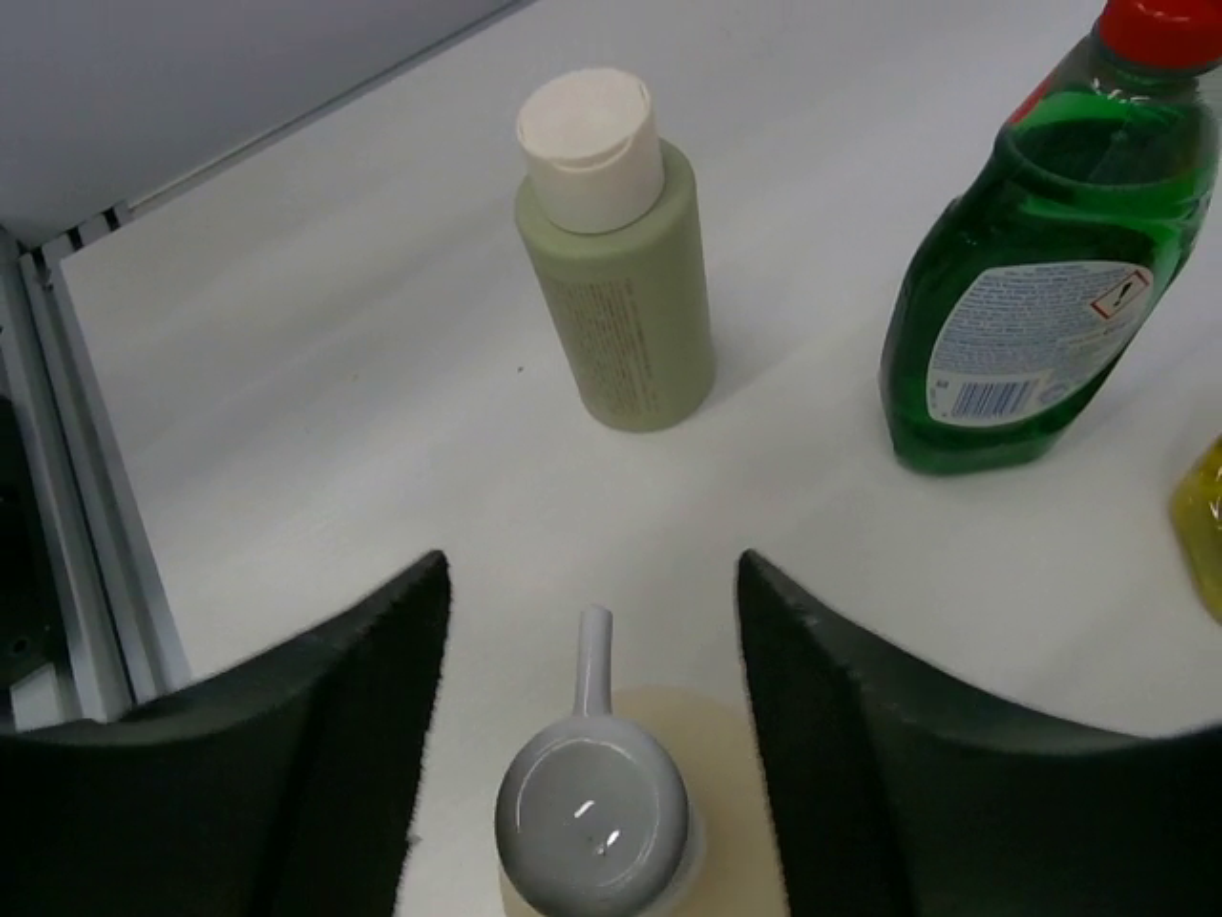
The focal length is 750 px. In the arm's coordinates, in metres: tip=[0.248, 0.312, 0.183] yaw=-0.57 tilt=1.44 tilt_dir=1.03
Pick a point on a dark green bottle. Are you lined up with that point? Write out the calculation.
Dark green bottle: pixel (1041, 268)
Where the gripper would land if lowered vertically: (664, 744)
Gap right in the image: about 0.129 m
Gap up in the image: about 0.108 m
Image right, in the arm's axes = (cos(yaw), sin(yaw)) = (cos(-0.57), sin(-0.57)) = (0.842, -0.540)
Image up, in the arm's axes = (-sin(yaw), cos(yaw)) = (0.540, 0.842)
Move = gap right * image right + gap up * image up = 0.129 * (0.842, -0.540) + 0.108 * (0.540, 0.842) = (0.167, 0.021) m
New position = tip + move = (0.248, 0.312) + (0.167, 0.021) = (0.415, 0.333) m
Length of the move = sqrt(0.167^2 + 0.021^2) = 0.168 m
Lined up (within 0.02 m)? 0.168 >= 0.02, so no
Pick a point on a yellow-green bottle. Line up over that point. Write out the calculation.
Yellow-green bottle: pixel (604, 209)
Where the gripper would land if lowered vertically: (664, 744)
Gap right in the image: about -0.003 m
Gap up in the image: about 0.145 m
Image right, in the arm's axes = (cos(yaw), sin(yaw)) = (cos(-0.57), sin(-0.57)) = (0.842, -0.540)
Image up, in the arm's axes = (-sin(yaw), cos(yaw)) = (0.540, 0.842)
Move = gap right * image right + gap up * image up = -0.003 * (0.842, -0.540) + 0.145 * (0.540, 0.842) = (0.076, 0.124) m
New position = tip + move = (0.248, 0.312) + (0.076, 0.124) = (0.324, 0.436) m
Length of the move = sqrt(0.076^2 + 0.124^2) = 0.145 m
Lined up before the move (within 0.02 m)? 0.145 >= 0.02, so no
